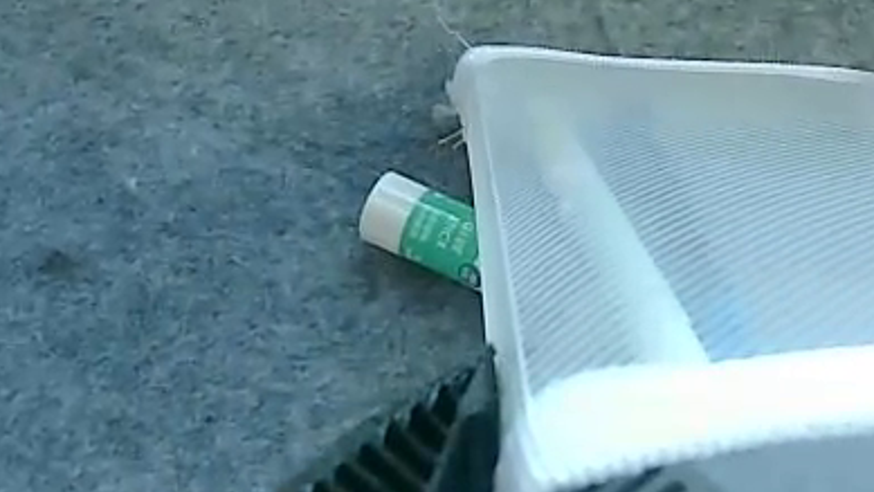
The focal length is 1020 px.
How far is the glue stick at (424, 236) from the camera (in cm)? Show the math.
True span: about 1.9 cm
Endpoints: (414, 260), (442, 197)
Span in the image = sqrt((442 - 414)^2 + (260 - 197)^2) = 69 px
Distance = focal length * true span / span in the image = 1020 * 1.9 / 69 = 28.1 cm
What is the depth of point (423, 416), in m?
0.12
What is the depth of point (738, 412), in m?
0.11
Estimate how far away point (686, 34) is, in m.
0.33
